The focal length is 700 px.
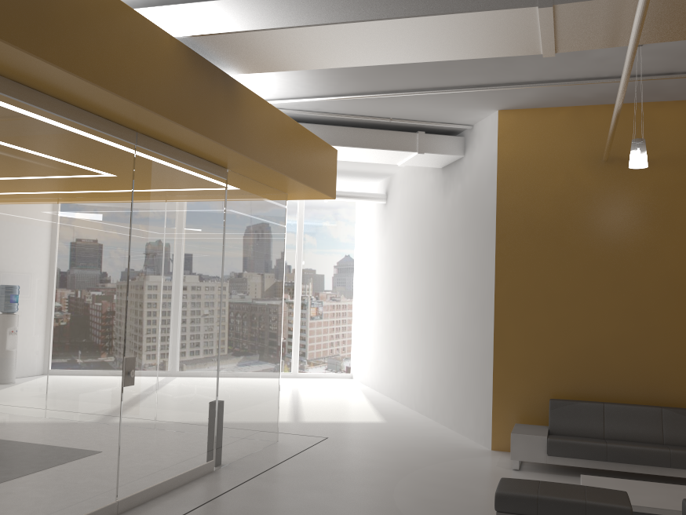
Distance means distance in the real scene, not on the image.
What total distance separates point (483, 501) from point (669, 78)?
4975 millimetres

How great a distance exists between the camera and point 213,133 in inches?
249

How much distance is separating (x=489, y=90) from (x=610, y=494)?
4954mm

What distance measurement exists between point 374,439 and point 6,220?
6210mm

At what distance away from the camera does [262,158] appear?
737 centimetres

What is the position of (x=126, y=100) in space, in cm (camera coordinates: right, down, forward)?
(-159, -116, 510)

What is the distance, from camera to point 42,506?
16.5ft

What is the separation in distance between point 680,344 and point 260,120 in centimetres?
569

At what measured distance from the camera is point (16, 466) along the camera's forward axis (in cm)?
477

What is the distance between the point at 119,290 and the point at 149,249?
564mm

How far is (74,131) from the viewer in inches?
209

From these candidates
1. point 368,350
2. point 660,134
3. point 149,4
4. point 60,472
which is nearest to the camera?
point 60,472

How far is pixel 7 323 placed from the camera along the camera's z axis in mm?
4677

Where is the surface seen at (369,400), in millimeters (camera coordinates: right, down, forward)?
(500, 2728, 13260)

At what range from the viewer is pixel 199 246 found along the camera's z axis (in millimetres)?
7134

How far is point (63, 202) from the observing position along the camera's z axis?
5196 millimetres

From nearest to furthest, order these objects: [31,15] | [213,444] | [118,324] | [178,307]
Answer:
[31,15] → [118,324] → [178,307] → [213,444]

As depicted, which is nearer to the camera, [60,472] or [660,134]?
[60,472]

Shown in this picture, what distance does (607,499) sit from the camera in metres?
5.38

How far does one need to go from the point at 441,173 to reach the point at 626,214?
133 inches

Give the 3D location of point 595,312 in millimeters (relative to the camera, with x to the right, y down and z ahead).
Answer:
(3181, 688, 8825)

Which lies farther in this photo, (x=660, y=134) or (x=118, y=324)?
(x=660, y=134)

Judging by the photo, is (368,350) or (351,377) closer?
(368,350)
